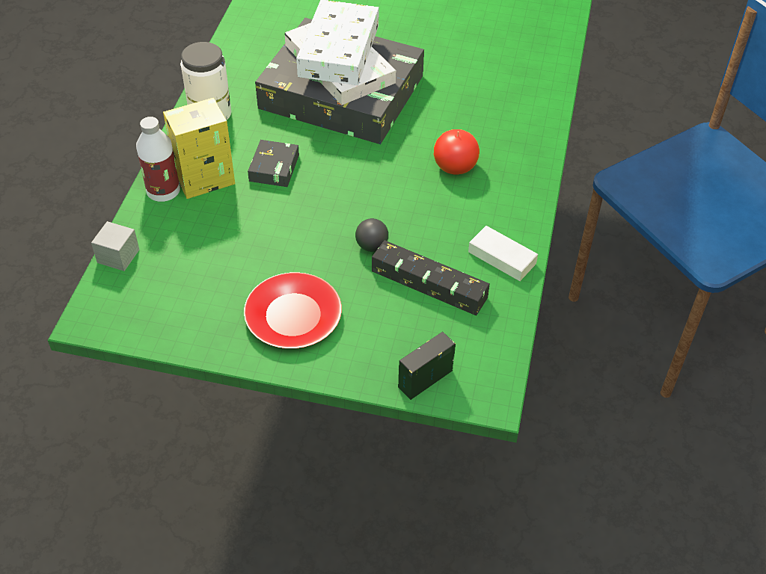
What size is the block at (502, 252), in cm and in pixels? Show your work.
Physical span ≈ 11.1 cm
Endpoints: (474, 237), (530, 268)
Apparent span = √((530 - 474)² + (268 - 237)²) = 64 px
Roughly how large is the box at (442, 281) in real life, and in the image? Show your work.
Physical span ≈ 20.2 cm
Endpoints: (374, 253), (485, 300)
Apparent span = √((485 - 374)² + (300 - 253)²) = 121 px
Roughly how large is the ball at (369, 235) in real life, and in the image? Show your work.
Physical span ≈ 5.5 cm
Endpoints: (359, 246), (383, 222)
Apparent span = √((383 - 359)² + (246 - 222)²) = 34 px
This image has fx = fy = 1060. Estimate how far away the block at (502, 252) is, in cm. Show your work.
Depth = focal length × physical span / apparent span = 1060 × 11.1 / 64 = 183.8 cm
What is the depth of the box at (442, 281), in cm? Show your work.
Depth = focal length × physical span / apparent span = 1060 × 20.2 / 121 = 177.0 cm
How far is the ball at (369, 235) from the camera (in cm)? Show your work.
Depth = focal length × physical span / apparent span = 1060 × 5.5 / 34 = 171.5 cm
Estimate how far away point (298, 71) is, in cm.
193.3
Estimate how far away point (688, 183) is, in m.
2.602
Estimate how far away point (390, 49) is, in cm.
205.1
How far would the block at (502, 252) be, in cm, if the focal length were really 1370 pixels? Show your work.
Depth = focal length × physical span / apparent span = 1370 × 11.1 / 64 = 237.6 cm
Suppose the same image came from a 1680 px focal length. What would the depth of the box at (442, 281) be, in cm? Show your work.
Depth = focal length × physical span / apparent span = 1680 × 20.2 / 121 = 280.5 cm
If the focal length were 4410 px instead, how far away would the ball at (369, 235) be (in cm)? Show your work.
Depth = focal length × physical span / apparent span = 4410 × 5.5 / 34 = 713.4 cm
